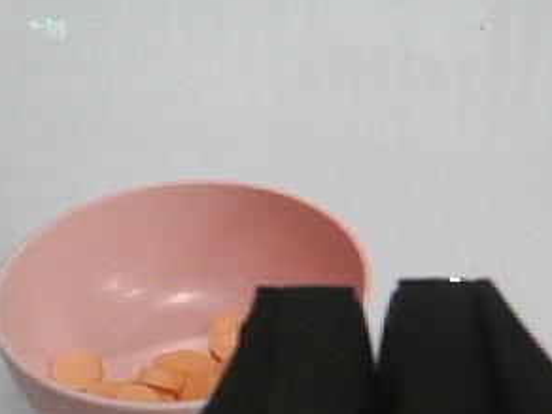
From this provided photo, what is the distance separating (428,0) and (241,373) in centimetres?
71.9

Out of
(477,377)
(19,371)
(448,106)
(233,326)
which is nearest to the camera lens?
(477,377)

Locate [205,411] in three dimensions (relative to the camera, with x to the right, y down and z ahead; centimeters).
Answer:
(-0.7, 1.9, 9.2)

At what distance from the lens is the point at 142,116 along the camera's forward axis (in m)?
0.597

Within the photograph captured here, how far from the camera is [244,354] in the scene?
0.102 m

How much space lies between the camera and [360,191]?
0.515 metres

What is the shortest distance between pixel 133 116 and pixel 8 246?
147 mm

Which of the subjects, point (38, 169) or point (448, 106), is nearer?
point (38, 169)

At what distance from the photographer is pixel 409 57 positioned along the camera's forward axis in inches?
26.57

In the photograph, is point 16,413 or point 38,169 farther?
point 38,169

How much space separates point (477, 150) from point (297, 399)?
0.479m

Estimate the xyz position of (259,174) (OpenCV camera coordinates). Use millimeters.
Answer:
(-9, -18, 533)

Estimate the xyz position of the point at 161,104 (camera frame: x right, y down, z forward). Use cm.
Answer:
(-7.4, -6.7, 61.0)

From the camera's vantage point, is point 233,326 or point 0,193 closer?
point 233,326

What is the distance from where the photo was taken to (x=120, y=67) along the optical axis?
26.01 inches

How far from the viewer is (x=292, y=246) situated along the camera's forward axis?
412 mm

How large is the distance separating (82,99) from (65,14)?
0.164 metres

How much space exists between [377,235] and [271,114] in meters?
0.150

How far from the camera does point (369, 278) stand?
36.9 cm

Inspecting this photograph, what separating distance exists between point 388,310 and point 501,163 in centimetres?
44.5

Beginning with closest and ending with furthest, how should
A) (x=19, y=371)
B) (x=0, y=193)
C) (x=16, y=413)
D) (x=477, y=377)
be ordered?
(x=477, y=377)
(x=19, y=371)
(x=16, y=413)
(x=0, y=193)

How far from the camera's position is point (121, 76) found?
2.127 ft

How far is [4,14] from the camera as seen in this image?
29.66 inches
